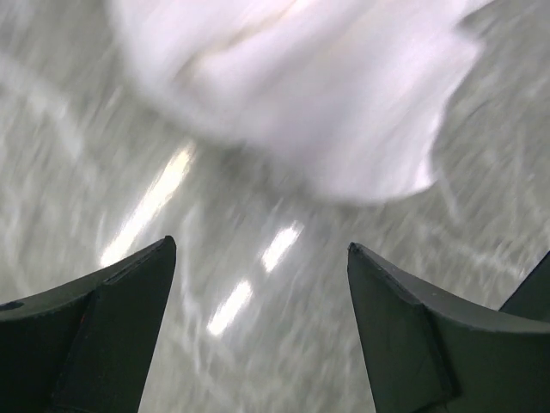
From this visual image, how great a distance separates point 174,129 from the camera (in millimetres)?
273

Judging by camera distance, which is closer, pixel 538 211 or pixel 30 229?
pixel 30 229

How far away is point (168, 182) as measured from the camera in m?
0.280

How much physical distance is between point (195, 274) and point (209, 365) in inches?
3.64

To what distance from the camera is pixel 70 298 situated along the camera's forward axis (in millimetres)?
82

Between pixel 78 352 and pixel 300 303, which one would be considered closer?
pixel 78 352

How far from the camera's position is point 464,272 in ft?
1.093

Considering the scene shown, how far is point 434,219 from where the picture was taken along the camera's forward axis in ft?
1.042

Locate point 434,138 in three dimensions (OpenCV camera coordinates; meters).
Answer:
(0.143, -0.063, 0.297)

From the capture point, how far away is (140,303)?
11.2 cm

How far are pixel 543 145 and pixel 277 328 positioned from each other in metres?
0.308

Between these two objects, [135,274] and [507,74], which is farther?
[507,74]

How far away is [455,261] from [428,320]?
11.65 inches

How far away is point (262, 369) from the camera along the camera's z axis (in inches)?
12.80

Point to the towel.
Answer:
[301,86]

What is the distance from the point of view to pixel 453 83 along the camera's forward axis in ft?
0.792

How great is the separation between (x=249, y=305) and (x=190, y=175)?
129 mm

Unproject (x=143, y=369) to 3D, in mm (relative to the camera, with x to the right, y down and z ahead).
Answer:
(-45, 56, 116)
